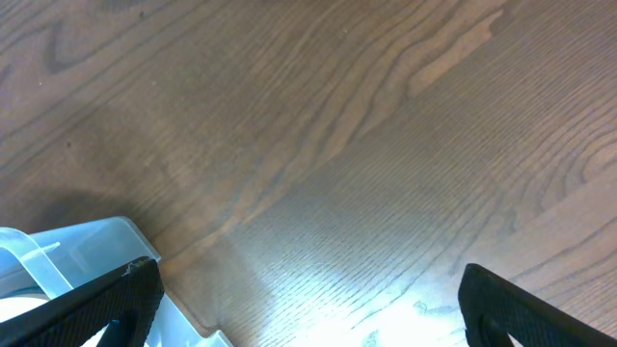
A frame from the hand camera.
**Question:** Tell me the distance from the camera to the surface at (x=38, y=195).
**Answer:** 0.34 m

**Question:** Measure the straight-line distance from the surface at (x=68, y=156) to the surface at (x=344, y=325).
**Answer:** 0.35 m

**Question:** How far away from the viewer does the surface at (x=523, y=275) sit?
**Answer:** 0.33 m

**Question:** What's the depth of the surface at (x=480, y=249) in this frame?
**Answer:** 0.33 m

